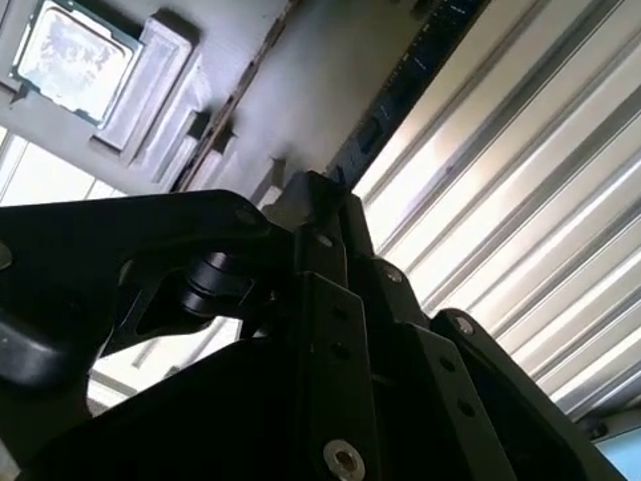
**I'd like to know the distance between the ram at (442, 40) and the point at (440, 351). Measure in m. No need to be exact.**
About 0.09 m, straight-line.

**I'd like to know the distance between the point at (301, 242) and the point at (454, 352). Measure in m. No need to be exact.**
About 0.04 m, straight-line.

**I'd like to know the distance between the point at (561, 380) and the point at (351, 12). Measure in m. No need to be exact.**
About 0.22 m, straight-line.

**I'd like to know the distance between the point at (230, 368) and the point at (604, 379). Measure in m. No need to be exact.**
About 0.27 m, straight-line.

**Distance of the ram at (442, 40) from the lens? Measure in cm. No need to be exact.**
About 14 cm.

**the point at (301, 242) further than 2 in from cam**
yes

